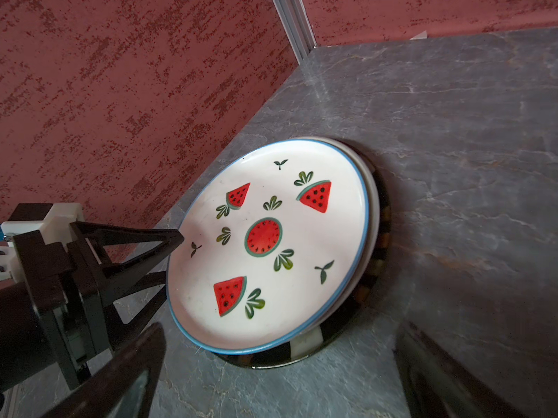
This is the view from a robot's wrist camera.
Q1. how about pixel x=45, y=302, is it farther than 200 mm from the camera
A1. No

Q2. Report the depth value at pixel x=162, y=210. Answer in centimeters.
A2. I'd say 44.9 cm.

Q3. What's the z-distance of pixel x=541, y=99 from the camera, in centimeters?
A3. I'd estimate 19.8 cm.

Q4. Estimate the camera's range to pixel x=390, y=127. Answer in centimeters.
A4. Somewhere near 26.1 cm.

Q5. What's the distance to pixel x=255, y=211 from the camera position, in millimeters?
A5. The camera is 252 mm from pixel x=255, y=211.

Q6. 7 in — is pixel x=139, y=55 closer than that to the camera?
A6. No

